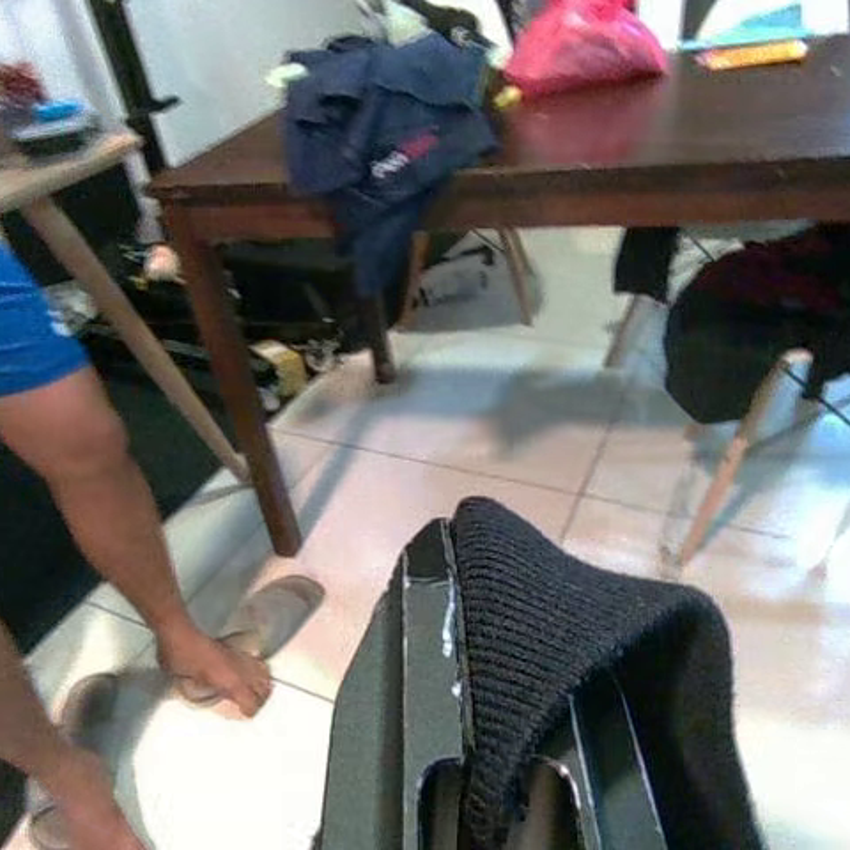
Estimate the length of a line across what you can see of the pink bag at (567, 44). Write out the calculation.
Real size: about 18.4 cm
Edge pixels: (511, 54), (650, 30)
Size in pixels = sqrt((650 - 511)^2 + (54 - 30)^2) = 141 px
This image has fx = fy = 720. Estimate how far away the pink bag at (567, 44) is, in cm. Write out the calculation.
Distance from the camera = focal length * real size / size in pixels = 720 * 18.4 / 141 = 94.0 cm
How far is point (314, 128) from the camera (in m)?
0.792
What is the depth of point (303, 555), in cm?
131.5
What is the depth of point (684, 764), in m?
0.076
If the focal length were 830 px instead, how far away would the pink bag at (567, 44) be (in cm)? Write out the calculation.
Distance from the camera = focal length * real size / size in pixels = 830 * 18.4 / 141 = 108.3 cm
